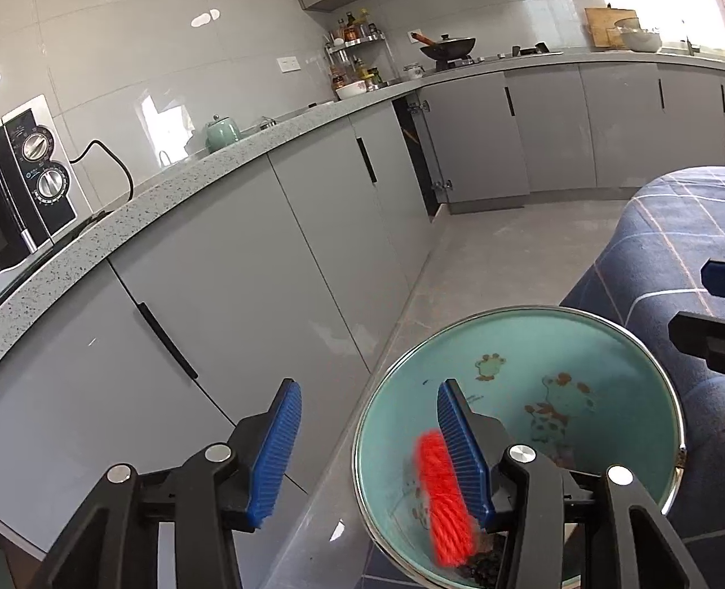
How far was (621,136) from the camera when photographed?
1.213 meters

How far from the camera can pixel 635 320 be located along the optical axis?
0.202 metres

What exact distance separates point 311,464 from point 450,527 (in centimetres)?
60.4

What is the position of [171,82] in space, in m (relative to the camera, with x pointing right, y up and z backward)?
(-0.706, 0.786, -0.964)

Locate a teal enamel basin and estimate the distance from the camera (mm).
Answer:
(582, 349), 238 mm

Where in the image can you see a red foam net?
(442, 499)

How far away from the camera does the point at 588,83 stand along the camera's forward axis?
3.741ft

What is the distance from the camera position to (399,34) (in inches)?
69.56

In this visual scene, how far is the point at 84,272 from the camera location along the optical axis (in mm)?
330

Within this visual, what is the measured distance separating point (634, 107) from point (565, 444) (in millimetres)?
1705

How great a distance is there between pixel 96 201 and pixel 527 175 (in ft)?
6.072

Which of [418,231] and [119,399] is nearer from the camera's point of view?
[119,399]

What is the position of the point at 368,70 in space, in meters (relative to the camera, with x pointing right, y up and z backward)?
(0.034, 1.462, -1.932)

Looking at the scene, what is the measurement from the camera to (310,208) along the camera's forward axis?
0.773 m

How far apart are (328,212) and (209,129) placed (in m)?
0.652

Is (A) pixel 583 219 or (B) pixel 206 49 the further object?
(A) pixel 583 219

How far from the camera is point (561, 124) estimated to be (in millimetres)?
1334

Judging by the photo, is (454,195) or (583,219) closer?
(583,219)

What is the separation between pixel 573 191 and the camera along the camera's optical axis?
151.6cm
